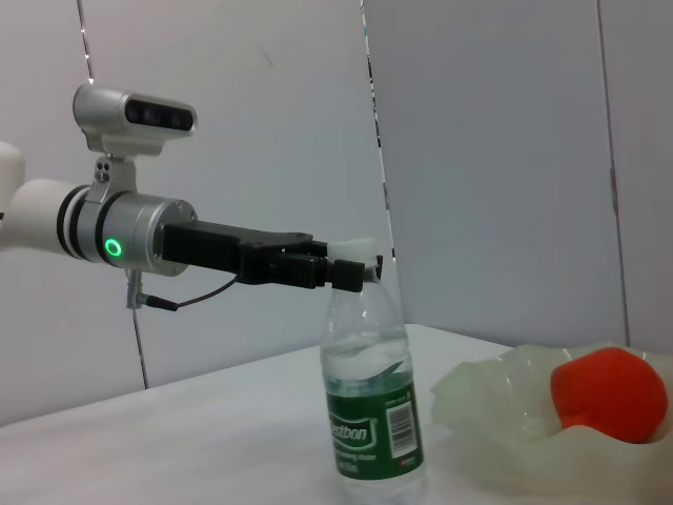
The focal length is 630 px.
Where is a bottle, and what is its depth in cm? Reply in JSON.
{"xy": [368, 374], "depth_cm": 40.6}
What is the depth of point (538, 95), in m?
0.72
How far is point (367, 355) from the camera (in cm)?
40.8
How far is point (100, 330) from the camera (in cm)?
84.6
